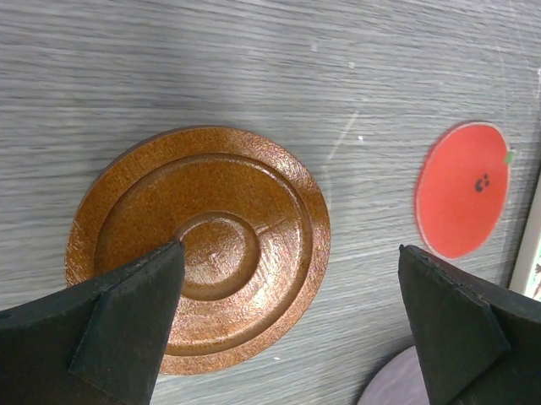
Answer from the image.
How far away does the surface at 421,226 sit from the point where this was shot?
21.0 cm
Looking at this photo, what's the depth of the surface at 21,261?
13.8 cm
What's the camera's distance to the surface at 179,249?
14.5 cm
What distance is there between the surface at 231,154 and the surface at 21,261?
8.6 cm
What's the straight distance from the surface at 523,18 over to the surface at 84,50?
22.5 cm
